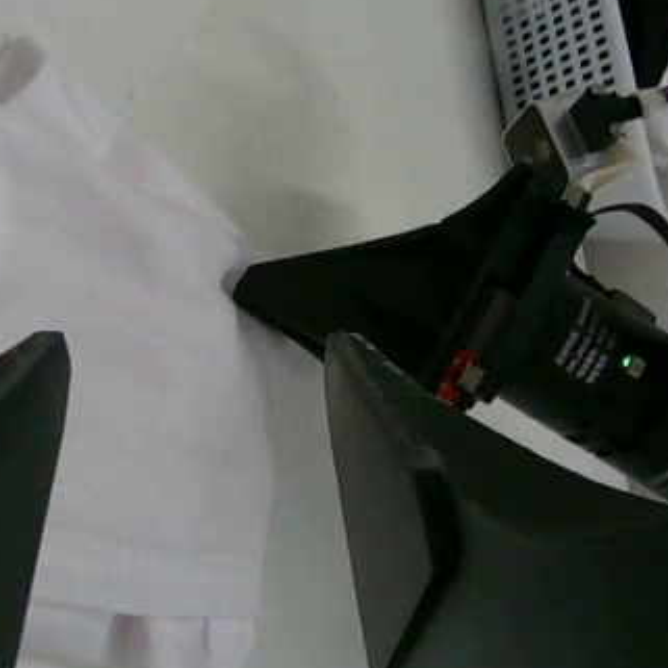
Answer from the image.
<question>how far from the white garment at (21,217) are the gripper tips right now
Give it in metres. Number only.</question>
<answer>0.11</answer>
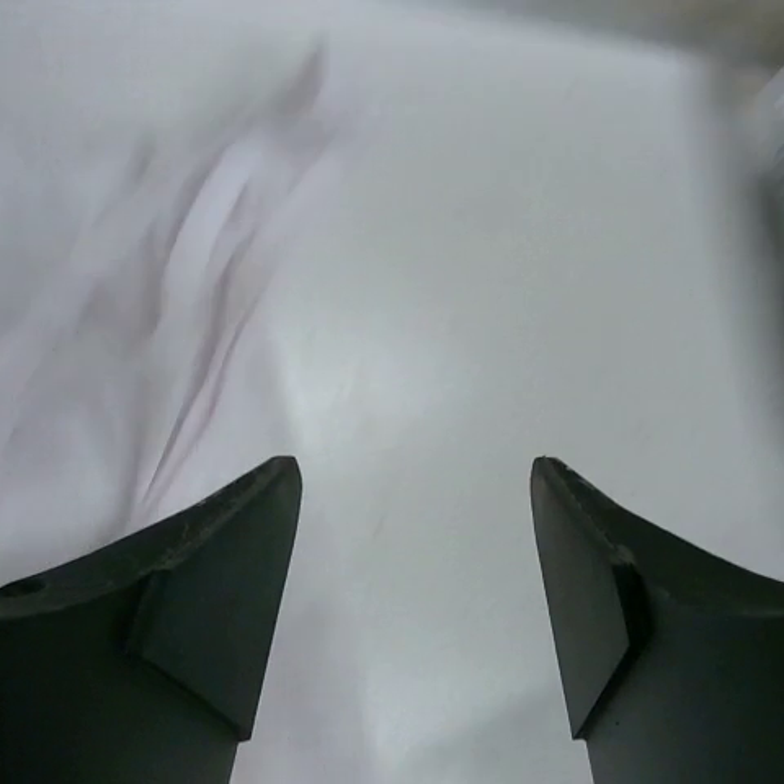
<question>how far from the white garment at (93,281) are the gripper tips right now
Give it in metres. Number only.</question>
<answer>0.16</answer>
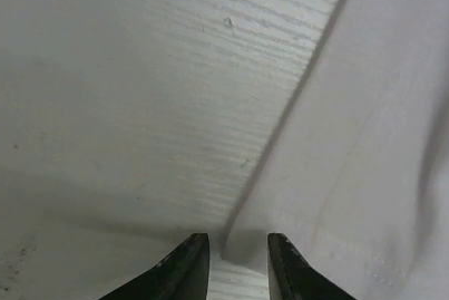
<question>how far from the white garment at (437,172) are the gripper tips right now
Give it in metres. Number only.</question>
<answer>0.09</answer>
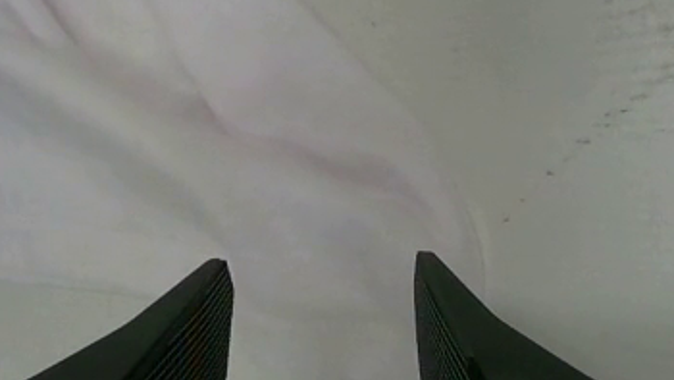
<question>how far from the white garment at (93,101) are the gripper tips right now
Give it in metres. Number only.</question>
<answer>0.16</answer>
